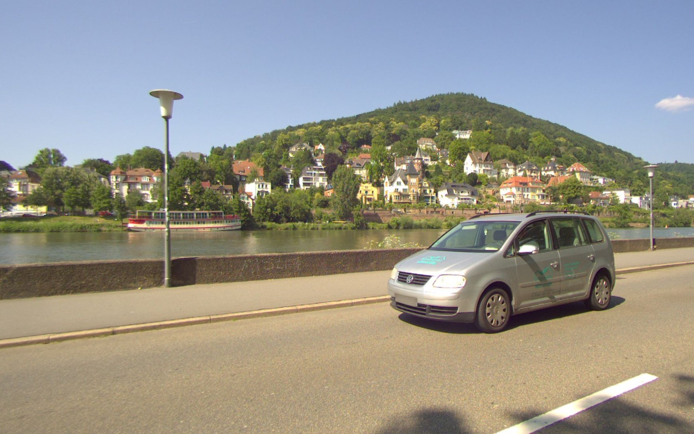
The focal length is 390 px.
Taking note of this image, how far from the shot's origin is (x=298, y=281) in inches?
352

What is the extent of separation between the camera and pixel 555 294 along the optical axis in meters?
5.94

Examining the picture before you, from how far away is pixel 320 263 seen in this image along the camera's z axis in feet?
33.8

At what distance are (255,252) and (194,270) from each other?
1414 millimetres

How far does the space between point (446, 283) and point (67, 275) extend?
7.04 m

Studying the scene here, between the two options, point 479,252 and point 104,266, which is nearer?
point 479,252

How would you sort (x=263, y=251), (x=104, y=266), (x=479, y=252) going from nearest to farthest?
(x=479, y=252), (x=104, y=266), (x=263, y=251)

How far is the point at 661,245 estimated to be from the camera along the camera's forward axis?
65.5 feet

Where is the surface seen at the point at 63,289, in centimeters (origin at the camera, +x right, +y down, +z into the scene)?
(-541, 133, 761)

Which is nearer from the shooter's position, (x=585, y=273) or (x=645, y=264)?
(x=585, y=273)

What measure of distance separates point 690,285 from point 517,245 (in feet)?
19.0

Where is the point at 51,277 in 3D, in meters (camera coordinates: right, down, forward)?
(-5.55, 1.10, 7.51)

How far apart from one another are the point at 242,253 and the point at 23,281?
3986mm

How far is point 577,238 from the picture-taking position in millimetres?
6537

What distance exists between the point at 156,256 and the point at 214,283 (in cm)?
134

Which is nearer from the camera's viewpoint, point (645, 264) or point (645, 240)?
point (645, 264)

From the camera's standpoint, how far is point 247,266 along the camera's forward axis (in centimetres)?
934

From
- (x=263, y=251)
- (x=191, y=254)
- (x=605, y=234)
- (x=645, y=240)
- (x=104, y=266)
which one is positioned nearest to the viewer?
(x=605, y=234)

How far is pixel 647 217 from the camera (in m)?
19.0

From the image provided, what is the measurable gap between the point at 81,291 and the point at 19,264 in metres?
1.10

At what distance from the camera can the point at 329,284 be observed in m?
8.63

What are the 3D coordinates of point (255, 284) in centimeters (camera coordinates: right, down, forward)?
(-202, 142, 870)

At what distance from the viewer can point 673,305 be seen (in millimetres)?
6756
